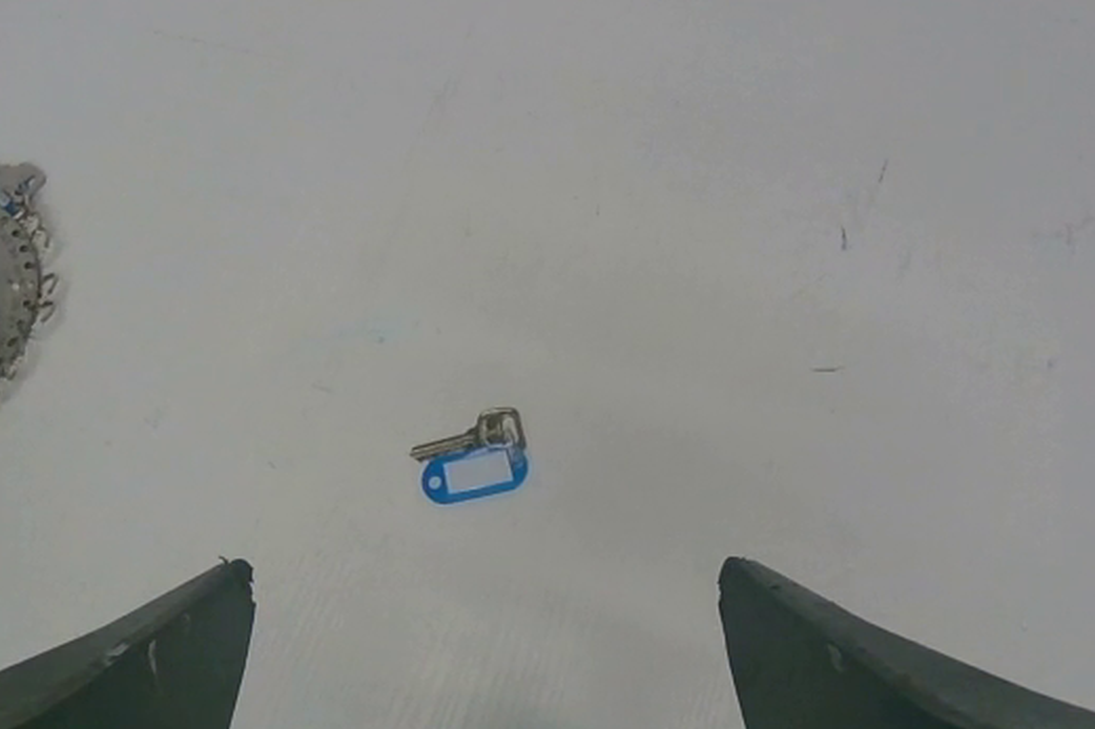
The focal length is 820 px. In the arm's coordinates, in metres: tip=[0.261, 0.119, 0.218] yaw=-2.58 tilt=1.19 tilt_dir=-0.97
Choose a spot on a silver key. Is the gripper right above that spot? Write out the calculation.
Silver key: pixel (497, 425)
Spot straight below the gripper: (543, 674)
Gap right in the image ≈ -0.018 m
Gap up in the image ≈ 0.112 m
Image right, in the arm's axes = (cos(yaw), sin(yaw)) = (cos(-2.58), sin(-2.58)) = (-0.846, -0.533)
Image up, in the arm's axes = (-sin(yaw), cos(yaw)) = (0.533, -0.846)
Move = gap right × image right + gap up × image up = -0.018 × (-0.846, -0.533) + 0.112 × (0.533, -0.846) = (0.075, -0.085) m
Goal = tip + move = (0.261, 0.119) + (0.075, -0.085) = (0.336, 0.034) m
Length of the move = √(0.075² + (-0.085)²) = 0.113 m
Lined up (within 0.02 m)? 0.113 ≥ 0.02, so no
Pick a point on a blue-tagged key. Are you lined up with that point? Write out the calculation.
Blue-tagged key: pixel (478, 463)
Spot straight below the gripper: (543, 674)
Gap right in the image ≈ -0.027 m
Gap up in the image ≈ 0.094 m
Image right, in the arm's axes = (cos(yaw), sin(yaw)) = (cos(-2.58), sin(-2.58)) = (-0.846, -0.533)
Image up, in the arm's axes = (-sin(yaw), cos(yaw)) = (0.533, -0.846)
Move = gap right × image right + gap up × image up = -0.027 × (-0.846, -0.533) + 0.094 × (0.533, -0.846) = (0.073, -0.065) m
Goal = tip + move = (0.261, 0.119) + (0.073, -0.065) = (0.334, 0.054) m
Length of the move = √(0.073² + (-0.065)²) = 0.098 m
Lined up (within 0.02 m)? 0.098 ≥ 0.02, so no
